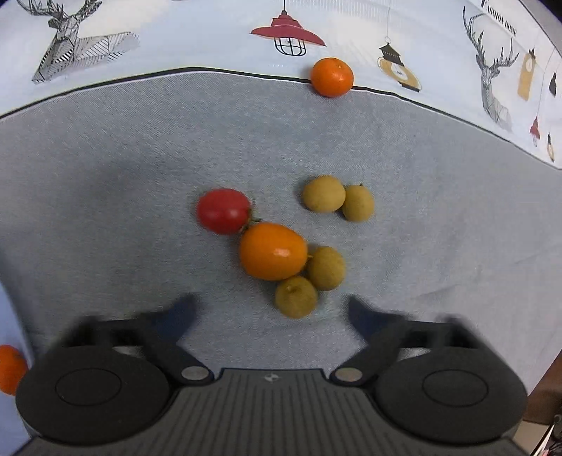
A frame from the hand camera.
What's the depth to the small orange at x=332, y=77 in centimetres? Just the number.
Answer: 18.3
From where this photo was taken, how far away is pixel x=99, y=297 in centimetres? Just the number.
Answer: 13.7
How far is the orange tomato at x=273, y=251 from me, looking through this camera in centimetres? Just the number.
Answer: 14.4
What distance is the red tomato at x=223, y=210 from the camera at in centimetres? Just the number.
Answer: 14.8
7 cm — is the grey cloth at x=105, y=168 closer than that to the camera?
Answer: No.
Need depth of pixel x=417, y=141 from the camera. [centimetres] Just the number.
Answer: 22.1
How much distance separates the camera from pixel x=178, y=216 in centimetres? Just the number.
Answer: 15.9
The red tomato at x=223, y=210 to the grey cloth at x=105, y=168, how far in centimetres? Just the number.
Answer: 9.5
